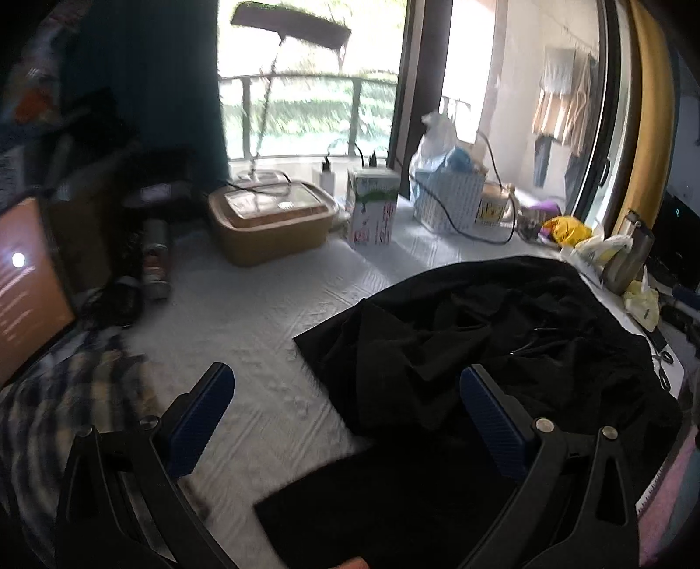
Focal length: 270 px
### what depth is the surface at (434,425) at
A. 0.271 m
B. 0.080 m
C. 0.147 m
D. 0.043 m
C. 0.147 m

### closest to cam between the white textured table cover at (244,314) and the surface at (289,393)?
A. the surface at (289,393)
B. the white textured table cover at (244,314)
A. the surface at (289,393)

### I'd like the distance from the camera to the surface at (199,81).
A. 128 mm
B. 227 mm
B. 227 mm

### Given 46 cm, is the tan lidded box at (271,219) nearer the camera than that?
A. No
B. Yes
B. Yes

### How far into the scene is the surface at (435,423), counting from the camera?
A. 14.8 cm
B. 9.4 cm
A. 14.8 cm

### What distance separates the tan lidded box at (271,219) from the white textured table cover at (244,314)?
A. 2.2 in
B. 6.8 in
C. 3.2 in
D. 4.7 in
D. 4.7 in

